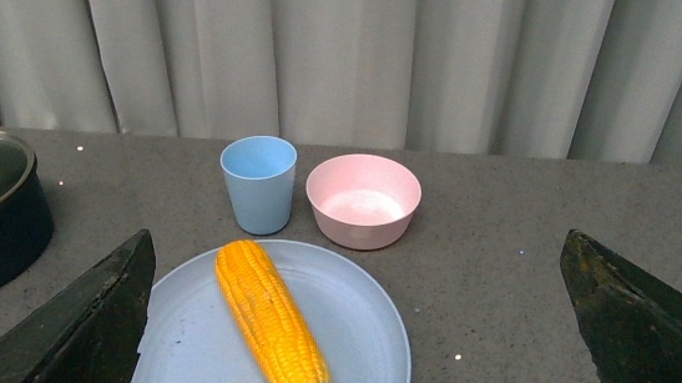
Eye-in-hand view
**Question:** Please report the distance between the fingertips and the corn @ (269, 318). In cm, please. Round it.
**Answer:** 30

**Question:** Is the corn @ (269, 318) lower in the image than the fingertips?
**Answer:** yes

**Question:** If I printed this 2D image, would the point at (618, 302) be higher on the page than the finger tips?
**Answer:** no

